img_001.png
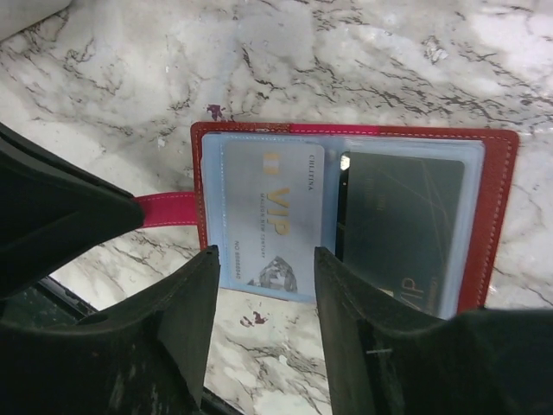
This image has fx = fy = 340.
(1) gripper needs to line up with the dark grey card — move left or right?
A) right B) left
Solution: A
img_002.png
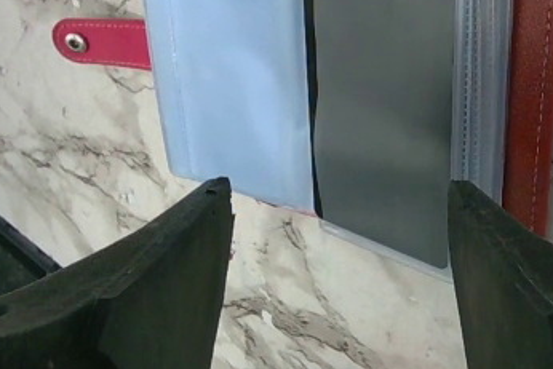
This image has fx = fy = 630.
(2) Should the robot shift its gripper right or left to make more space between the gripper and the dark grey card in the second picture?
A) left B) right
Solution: A
